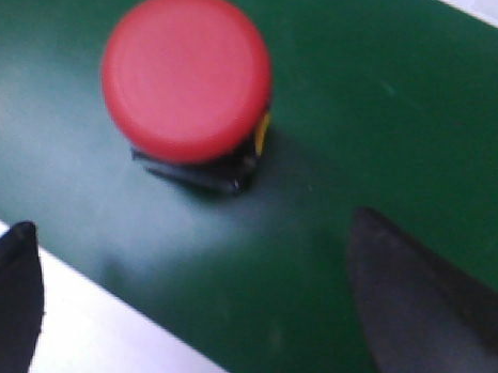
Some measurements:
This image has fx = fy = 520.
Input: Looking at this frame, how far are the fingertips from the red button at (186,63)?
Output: about 1.7 inches
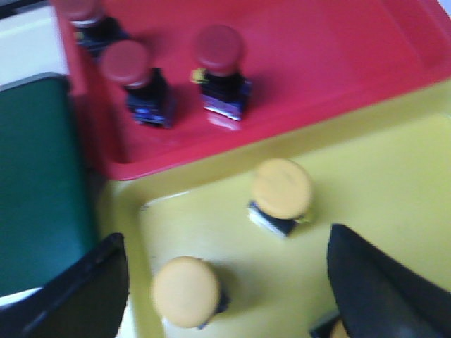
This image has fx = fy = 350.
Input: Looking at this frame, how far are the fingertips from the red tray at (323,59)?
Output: about 10.4 inches
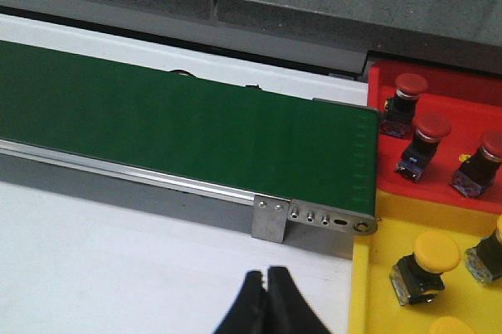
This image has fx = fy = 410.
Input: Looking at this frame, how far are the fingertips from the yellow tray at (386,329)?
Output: about 11.4 inches
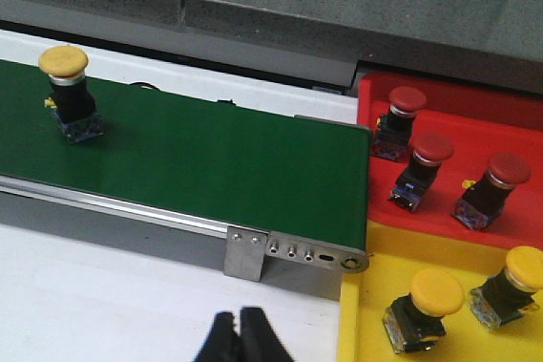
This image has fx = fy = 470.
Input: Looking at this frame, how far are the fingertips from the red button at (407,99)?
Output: about 16.9 inches
